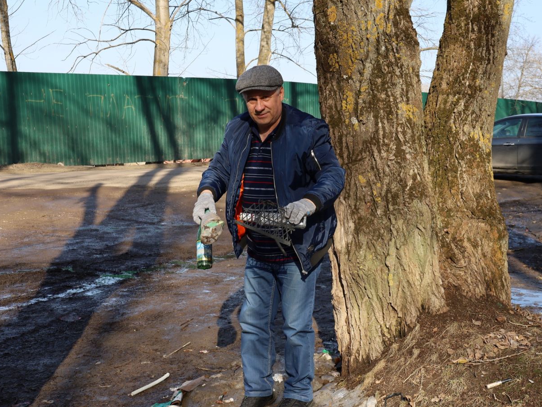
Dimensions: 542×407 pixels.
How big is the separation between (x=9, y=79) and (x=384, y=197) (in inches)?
641

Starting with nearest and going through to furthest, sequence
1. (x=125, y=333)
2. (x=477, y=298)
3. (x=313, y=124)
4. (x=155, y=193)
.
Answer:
(x=313, y=124) < (x=477, y=298) < (x=125, y=333) < (x=155, y=193)

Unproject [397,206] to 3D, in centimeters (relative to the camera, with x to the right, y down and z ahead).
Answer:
(70, 2, 381)

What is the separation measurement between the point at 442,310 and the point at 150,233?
6.67 m

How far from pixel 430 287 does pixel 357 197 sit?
68 centimetres

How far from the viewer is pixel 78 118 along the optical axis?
19063mm

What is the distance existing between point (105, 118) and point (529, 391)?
57.8 feet

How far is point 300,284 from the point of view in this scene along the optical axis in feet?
11.8

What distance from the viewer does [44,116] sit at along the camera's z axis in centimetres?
1854

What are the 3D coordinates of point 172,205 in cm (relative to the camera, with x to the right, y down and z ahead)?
(-171, 4, 1212)

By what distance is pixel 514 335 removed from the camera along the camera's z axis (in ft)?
12.0

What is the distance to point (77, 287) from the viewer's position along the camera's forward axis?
7.09m

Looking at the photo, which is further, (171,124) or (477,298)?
(171,124)

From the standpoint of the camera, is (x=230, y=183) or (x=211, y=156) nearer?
(x=230, y=183)

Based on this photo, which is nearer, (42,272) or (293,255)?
(293,255)

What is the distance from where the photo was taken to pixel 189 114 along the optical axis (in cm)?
2084

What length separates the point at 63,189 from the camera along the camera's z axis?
1310 centimetres

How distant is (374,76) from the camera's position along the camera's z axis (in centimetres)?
379

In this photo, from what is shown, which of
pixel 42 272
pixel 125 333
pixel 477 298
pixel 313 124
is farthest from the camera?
pixel 42 272

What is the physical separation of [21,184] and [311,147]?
11.3m

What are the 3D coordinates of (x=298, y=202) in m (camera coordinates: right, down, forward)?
(0.13, 0.00, 3.22)

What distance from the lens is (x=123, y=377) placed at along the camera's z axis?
468cm

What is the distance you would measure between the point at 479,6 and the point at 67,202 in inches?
343
